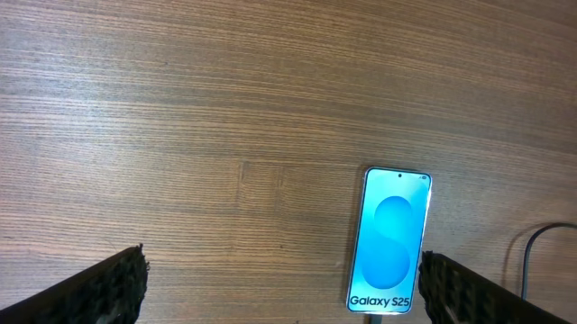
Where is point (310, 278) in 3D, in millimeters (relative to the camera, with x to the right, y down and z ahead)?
(21, 114, 287)

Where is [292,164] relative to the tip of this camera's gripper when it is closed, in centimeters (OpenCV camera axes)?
(0.4, -3.3, 17.9)

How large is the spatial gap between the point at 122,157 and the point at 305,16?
0.204 metres

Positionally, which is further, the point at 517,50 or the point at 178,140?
the point at 517,50

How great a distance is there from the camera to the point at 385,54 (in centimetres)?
28.1

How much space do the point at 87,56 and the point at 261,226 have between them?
0.207 m

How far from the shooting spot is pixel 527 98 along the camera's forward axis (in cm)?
31.3

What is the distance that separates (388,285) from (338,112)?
180mm

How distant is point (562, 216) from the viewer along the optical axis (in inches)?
13.13

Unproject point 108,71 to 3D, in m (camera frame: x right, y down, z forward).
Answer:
(-0.150, -0.076, 0.242)

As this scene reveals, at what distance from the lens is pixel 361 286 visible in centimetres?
28.9

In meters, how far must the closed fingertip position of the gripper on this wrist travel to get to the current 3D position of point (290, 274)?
0.201

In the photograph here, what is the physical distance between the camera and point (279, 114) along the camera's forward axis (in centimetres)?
26.9

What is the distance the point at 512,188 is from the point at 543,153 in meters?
0.054

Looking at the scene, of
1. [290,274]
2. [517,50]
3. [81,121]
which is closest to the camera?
[81,121]

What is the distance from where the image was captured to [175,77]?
0.823 feet

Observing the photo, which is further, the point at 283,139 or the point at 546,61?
the point at 546,61

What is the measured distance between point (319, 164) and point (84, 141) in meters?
0.205

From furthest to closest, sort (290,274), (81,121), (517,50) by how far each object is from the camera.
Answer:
(517,50)
(290,274)
(81,121)

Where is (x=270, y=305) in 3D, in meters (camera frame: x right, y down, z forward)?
(-0.017, 0.138, 0.282)

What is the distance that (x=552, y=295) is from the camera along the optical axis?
340 millimetres

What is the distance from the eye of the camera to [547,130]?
0.320 meters

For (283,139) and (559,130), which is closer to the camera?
(283,139)

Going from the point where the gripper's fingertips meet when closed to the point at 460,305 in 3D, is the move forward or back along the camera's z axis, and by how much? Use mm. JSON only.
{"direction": "back", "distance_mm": 17}

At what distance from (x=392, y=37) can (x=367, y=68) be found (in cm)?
4.0

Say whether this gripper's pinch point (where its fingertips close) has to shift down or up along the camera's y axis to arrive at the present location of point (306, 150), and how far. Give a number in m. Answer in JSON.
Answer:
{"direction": "up", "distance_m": 0.045}

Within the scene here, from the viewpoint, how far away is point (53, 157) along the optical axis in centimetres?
24.0
